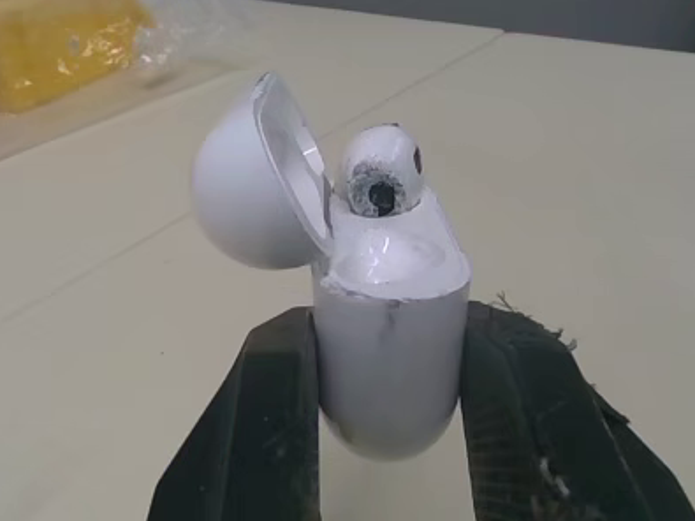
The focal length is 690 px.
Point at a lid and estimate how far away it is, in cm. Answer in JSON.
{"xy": [259, 187], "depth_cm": 7.8}
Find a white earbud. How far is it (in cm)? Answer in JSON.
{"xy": [380, 169], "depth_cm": 8.4}
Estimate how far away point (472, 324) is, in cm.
8.6
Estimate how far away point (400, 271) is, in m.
0.080
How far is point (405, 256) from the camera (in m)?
0.081
